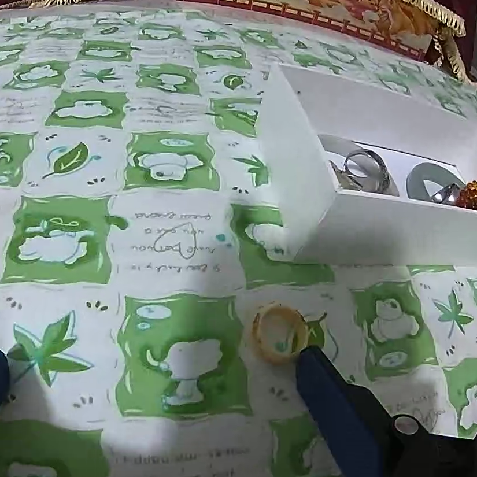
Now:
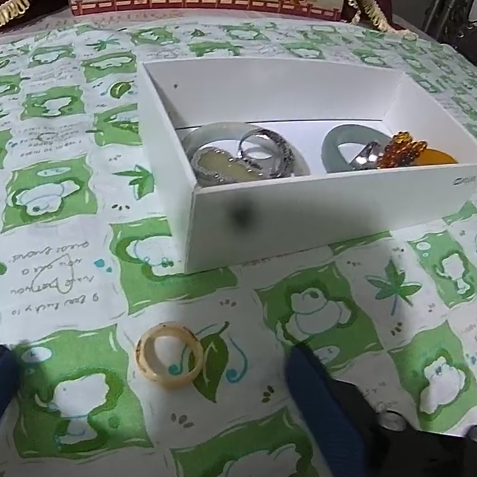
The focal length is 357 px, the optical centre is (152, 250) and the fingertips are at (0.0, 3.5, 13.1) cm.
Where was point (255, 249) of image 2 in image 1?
[355, 254]
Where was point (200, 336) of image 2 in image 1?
[306, 320]
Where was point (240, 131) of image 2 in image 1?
[346, 147]
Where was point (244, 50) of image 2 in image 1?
[343, 71]
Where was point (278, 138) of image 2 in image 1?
[381, 161]
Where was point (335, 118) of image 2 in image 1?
[420, 155]
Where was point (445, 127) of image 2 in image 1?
out of view
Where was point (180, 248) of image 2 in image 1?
[293, 239]
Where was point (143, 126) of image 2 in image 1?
[263, 122]
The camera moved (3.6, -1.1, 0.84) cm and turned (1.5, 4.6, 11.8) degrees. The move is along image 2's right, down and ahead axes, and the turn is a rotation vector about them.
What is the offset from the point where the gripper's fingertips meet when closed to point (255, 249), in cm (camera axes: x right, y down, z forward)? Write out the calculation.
In image 1: (355, 254)
Lens distortion: too large to triangulate
Estimated depth ≈ 13.6 cm
Right of the camera = (x - centre x) * depth / focal length = (255 - 152) * 13.6 / 357 = 3.9 cm
Down from the camera = (y - centre y) * depth / focal length = (249 - 250) * 13.6 / 357 = 0.0 cm
From the fingertips = (right, down, depth) - fingertips = (3.9, 0.0, 13.6) - (0.0, 3.5, 13.1) = (3.9, -3.5, 0.5) cm
Between the fingers? no
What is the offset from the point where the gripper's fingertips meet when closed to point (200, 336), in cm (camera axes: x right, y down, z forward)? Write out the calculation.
In image 1: (306, 320)
Lens distortion: too large to triangulate
Estimated depth ≈ 12.2 cm
Right of the camera = (x - centre x) * depth / focal length = (200 - 152) * 12.2 / 357 = 1.6 cm
Down from the camera = (y - centre y) * depth / focal length = (336 - 250) * 12.2 / 357 = 2.9 cm
From the fingertips = (right, down, depth) - fingertips = (1.6, 2.9, 12.2) - (0.0, 3.5, 13.1) = (1.6, -0.6, -0.9) cm
Between the fingers? yes
